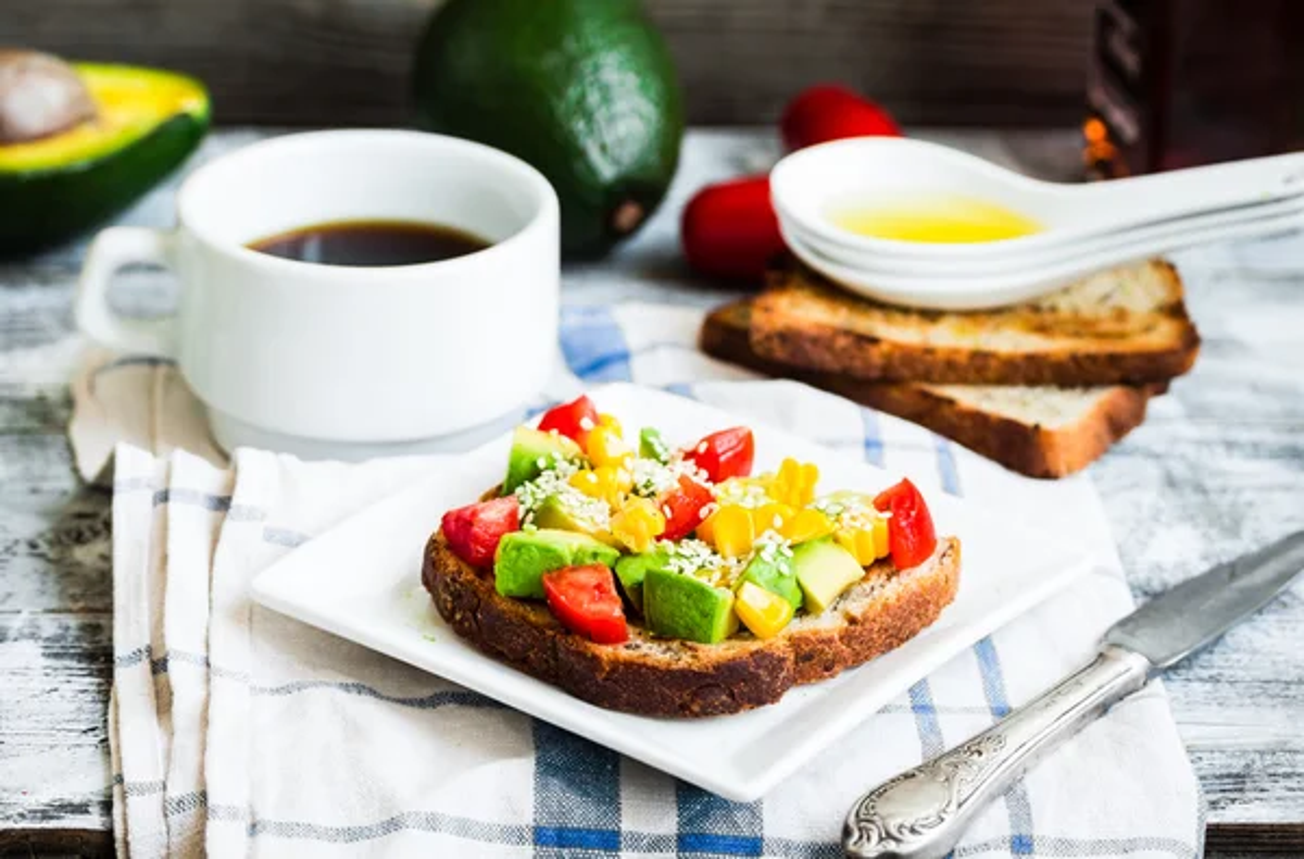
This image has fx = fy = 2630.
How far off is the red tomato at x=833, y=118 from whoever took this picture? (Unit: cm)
79.7 cm
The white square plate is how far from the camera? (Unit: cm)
50.5 cm
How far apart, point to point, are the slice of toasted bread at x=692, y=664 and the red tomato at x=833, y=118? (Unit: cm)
32.4 cm
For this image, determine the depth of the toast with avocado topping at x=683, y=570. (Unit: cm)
51.9 cm
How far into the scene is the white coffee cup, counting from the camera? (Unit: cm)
59.9 cm
